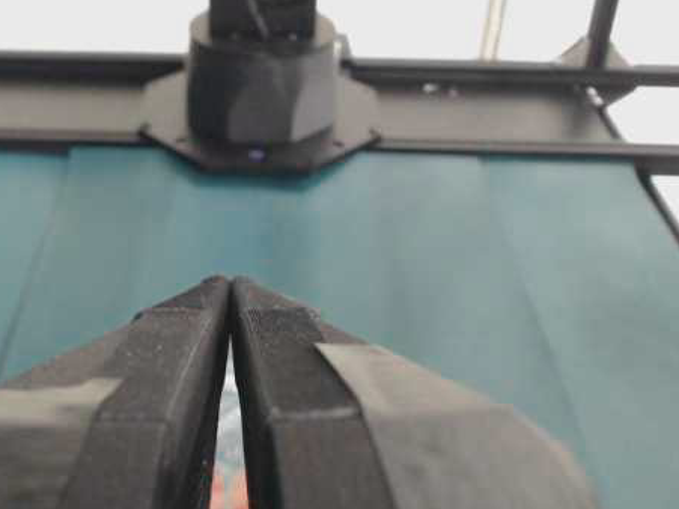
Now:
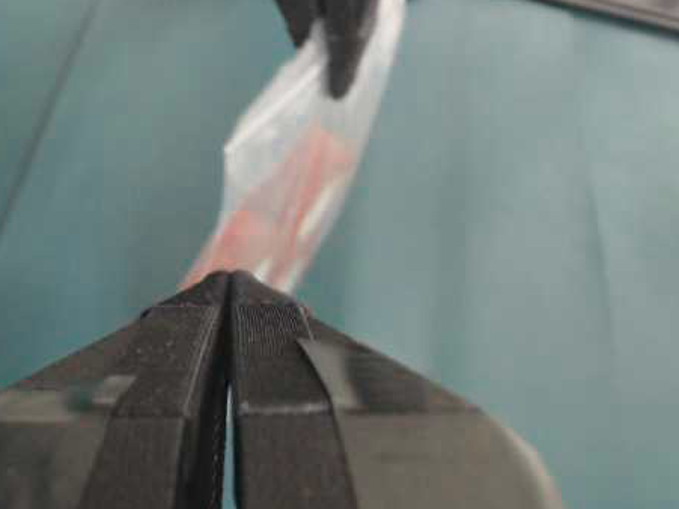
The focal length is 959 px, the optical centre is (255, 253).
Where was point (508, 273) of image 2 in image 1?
[461, 373]
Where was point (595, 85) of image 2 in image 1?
[512, 208]
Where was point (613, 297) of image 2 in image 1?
[566, 376]
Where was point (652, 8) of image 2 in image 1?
[551, 141]
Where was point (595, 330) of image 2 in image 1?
[554, 407]
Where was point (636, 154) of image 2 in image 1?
[562, 256]
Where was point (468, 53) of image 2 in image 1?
[392, 204]
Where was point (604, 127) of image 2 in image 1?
[528, 240]
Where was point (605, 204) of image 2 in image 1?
[542, 301]
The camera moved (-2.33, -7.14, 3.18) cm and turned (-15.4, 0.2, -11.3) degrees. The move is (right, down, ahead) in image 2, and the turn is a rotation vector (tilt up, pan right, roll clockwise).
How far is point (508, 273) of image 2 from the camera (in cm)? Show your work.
Match in image 1: (461, 373)
Lens distortion: small
Without the rotation = (461, 373) rotated by (15.4, -0.2, 11.3) degrees = (455, 153)
Parallax in y = 153 - 273 = -120 px
Pixels from centre = 153 - 253 = -100 px
Depth = (focal length * move down - pixels from centre * move ahead) / parallax = (959 * (-7.14) - (-100) * 3.18) / (-120) = (-6847.26 - (-318)) / (-120) = -6529.26 / (-120) = 54.4 cm
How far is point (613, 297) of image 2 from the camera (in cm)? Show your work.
Match in image 1: (566, 376)
Lens distortion: small
Without the rotation = (566, 376) rotated by (15.4, -0.2, 11.3) degrees = (556, 177)
Parallax in y = 177 - 297 = -120 px
Pixels from centre = 177 - 253 = -76 px
Depth = (focal length * move down - pixels from centre * move ahead) / parallax = (959 * (-7.14) - (-76) * 3.18) / (-120) = (-6847.26 - (-241.68)) / (-120) = -6605.58 / (-120) = 55.0 cm
